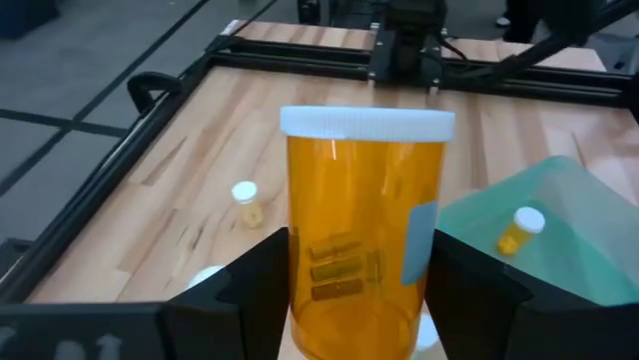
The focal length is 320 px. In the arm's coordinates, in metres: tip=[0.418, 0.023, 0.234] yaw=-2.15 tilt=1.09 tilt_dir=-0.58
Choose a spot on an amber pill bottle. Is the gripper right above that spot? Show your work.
Amber pill bottle: at (361, 230)
Where the gripper would land: (352, 239)
Offset right in the image ≈ 0.000 m
Offset up in the image ≈ -0.017 m, after correcting for the viewing angle (in raw pixels, the point is above the landing spot)
Image right, in the arm's axes = (cos(yaw), sin(yaw)) = (cos(-2.15), sin(-2.15)) = (-0.547, -0.837)
Image up, in the arm's axes = (-sin(yaw), cos(yaw)) = (0.837, -0.547)
Move = offset right × image right + offset up × image up = 0.000 × (-0.547, -0.837) + (-0.017) × (0.837, -0.547) = (-0.014, 0.009) m
Target = tip + move = (0.418, 0.023) + (-0.014, 0.009) = (0.404, 0.032) m
Distance to move = √((-0.014)² + 0.009²) = 0.017 m
Lined up (within 0.02 m)? 0.017 < 0.02, so yes
